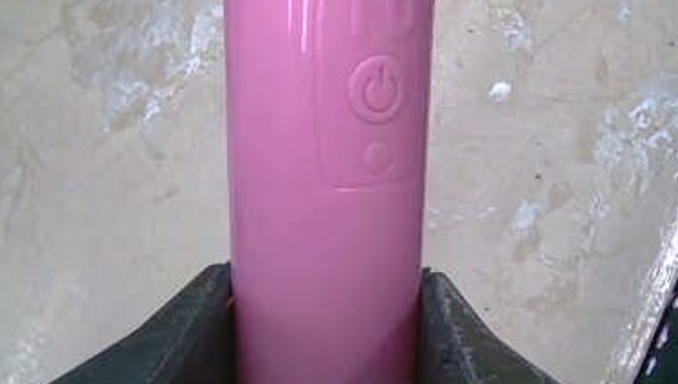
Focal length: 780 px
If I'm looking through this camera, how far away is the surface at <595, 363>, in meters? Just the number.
0.340
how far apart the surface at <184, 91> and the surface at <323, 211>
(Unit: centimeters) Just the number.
27.0
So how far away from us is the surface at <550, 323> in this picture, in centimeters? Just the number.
34.4
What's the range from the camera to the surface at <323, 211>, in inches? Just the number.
4.6
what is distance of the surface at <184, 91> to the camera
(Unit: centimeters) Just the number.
37.2
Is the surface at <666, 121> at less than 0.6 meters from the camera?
yes
